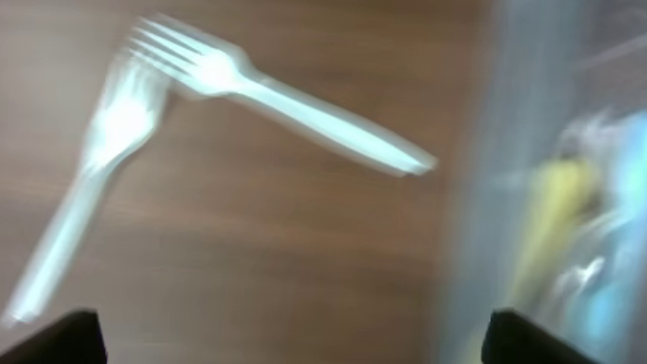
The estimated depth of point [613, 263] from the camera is 11.9 inches.
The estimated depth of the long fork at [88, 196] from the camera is 11.1 inches.
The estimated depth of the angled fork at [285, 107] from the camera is 11.3 inches.
